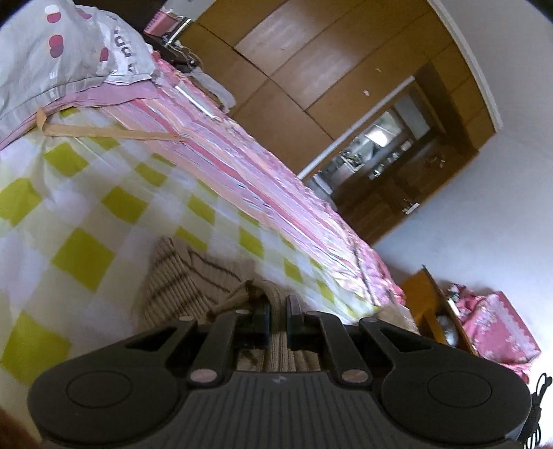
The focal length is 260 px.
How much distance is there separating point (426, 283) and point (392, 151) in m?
3.226

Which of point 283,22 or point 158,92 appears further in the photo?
point 283,22

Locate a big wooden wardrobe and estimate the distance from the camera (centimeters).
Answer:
[311, 68], 181.1 centimeters

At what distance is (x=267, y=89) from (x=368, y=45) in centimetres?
100.1

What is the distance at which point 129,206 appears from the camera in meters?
0.297

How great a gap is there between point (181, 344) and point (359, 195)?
3.646m

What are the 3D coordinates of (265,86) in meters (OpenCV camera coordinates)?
(-0.109, -1.282, 1.881)

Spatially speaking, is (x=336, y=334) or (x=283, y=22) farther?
(x=283, y=22)

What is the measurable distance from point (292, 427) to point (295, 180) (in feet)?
3.934

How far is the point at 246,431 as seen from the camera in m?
0.042

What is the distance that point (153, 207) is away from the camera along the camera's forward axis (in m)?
0.331

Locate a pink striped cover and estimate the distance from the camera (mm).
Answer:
[249, 166], 823 mm

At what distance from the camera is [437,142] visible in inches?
106.80

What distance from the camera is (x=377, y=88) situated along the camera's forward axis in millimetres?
1930

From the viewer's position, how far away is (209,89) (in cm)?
112.2

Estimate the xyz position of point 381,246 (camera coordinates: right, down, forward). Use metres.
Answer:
(1.118, 0.074, 2.666)

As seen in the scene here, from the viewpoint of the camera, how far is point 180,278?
0.253 metres

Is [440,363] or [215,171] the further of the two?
[215,171]

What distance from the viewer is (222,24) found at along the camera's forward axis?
1.507 m
